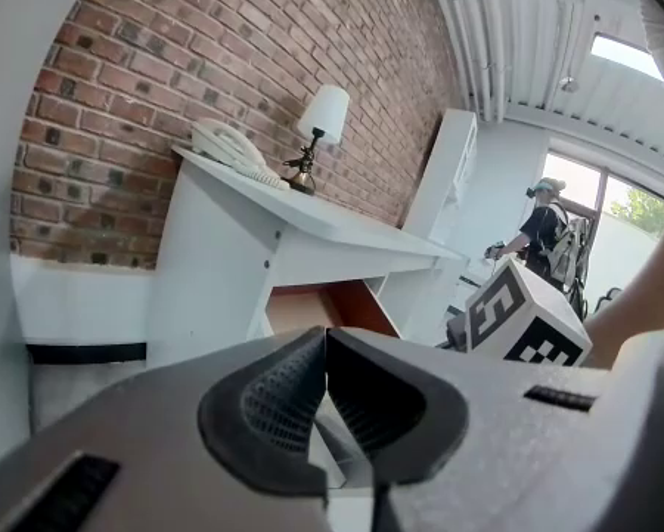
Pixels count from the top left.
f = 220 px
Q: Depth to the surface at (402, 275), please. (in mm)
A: 974 mm
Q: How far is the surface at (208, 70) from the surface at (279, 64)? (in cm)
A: 25 cm
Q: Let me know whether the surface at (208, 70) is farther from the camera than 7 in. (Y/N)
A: Y
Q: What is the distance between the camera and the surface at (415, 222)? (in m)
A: 1.75 m
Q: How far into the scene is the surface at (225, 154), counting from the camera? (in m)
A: 0.41 m
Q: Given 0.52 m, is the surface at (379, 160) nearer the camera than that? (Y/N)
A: N
